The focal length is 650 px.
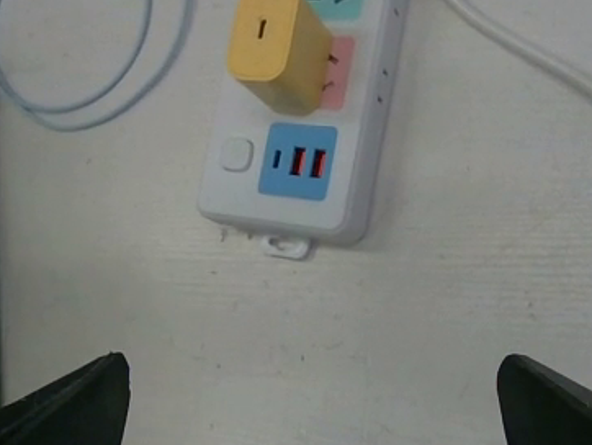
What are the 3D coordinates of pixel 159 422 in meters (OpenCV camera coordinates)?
(-0.072, 0.105, 0.330)

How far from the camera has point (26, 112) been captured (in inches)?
15.80

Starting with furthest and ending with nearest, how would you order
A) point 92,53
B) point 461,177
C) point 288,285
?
point 92,53, point 288,285, point 461,177

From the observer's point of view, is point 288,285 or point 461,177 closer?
point 461,177

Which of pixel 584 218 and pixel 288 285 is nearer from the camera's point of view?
pixel 584 218

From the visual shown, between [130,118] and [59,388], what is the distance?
0.275 meters

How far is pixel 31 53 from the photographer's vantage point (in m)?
0.409

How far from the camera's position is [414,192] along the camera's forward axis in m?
0.303

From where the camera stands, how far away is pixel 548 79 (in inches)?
11.43

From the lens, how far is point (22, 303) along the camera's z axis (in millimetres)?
377

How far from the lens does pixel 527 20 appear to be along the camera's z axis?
0.298 m

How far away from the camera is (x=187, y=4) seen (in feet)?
1.219

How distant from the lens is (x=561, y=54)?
0.949 ft

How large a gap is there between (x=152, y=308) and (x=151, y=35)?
15.4cm

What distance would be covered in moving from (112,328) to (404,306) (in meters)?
0.163

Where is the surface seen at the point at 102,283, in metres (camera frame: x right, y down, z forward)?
(-0.107, 0.034, 0.359)

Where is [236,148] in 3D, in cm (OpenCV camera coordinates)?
(-2.8, -3.4, 30.6)

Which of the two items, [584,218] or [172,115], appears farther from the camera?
[172,115]

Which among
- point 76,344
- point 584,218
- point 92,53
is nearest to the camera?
point 584,218

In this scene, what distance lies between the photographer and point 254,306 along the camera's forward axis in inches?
12.69

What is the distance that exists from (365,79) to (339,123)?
2.2 centimetres

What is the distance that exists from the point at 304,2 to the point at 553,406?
202mm

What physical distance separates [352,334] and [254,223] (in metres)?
0.069
